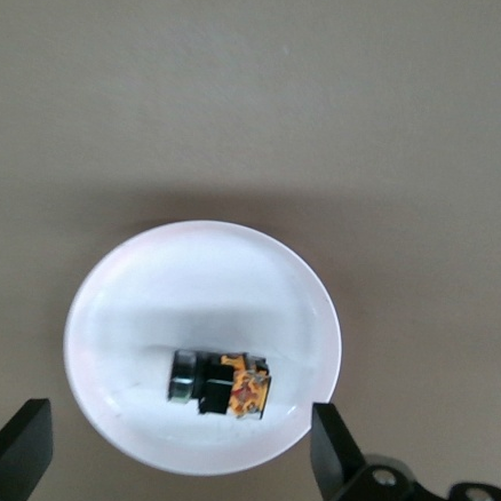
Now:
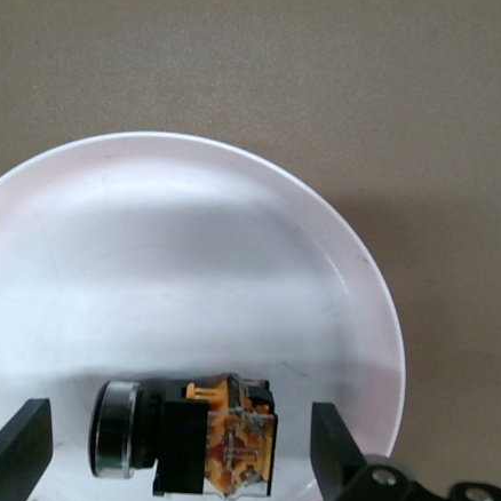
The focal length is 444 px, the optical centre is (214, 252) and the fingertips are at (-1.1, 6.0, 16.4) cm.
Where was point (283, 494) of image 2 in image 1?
[269, 419]
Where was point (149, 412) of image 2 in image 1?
[202, 369]
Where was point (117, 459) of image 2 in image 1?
[184, 393]
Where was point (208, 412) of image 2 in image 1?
[234, 372]
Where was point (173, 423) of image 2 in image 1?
[215, 376]
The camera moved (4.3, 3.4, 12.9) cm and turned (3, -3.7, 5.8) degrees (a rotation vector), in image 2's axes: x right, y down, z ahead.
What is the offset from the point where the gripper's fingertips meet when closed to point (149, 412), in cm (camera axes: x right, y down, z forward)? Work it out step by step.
In image 1: (202, 369)
Lens distortion: small
With the camera's turn undone = (202, 369) rotated by (-3, 3.7, -5.8) degrees = (244, 394)
Parallax in x = 244 − 149 = 95 px
Pixels from centre = 244 − 214 = 30 px
Depth = (focal length × move right − pixels from centre × move ahead) ÷ parallax = (444 × 4.3 − 30 × 12.9) ÷ 95 = (1909.2 − 387) ÷ 95 = 1522.2 ÷ 95 = 16.0 cm
Right of the camera = (x − centre x) × depth ÷ focal length = (149 − 214) × 16.0 ÷ 444 = -2.3 cm
Down from the camera = (y − centre y) × depth ÷ focal length = (412 − 252) × 16.0 ÷ 444 = 5.8 cm
Offset = (right, down, depth) − fingertips = (-2.3, 5.8, 16.0) − (-1.1, 6.0, 16.4) = (-1.2, -0.2, -0.4) cm
Between the fingers? yes
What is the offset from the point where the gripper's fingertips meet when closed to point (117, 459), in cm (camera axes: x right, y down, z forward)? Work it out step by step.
In image 1: (184, 393)
Lens distortion: small
With the camera's turn undone = (184, 393) rotated by (-3, 3.7, -5.8) degrees = (228, 420)
Parallax in x = 228 − 117 = 111 px
Pixels from centre = 228 − 214 = 14 px
Depth = (focal length × move right − pixels from centre × move ahead) ÷ parallax = (444 × 4.3 − 14 × 12.9) ÷ 111 = (1909.2 − 180.6) ÷ 111 = 1728.6 ÷ 111 = 15.6 cm
Right of the camera = (x − centre x) × depth ÷ focal length = (117 − 214) × 15.6 ÷ 444 = -3.4 cm
Down from the camera = (y − centre y) × depth ÷ focal length = (459 − 252) × 15.6 ÷ 444 = 7.3 cm
Offset = (right, down, depth) − fingertips = (-3.4, 7.3, 15.6) − (-1.1, 6.0, 16.4) = (-2.3, 1.3, -0.8) cm
Between the fingers? maybe
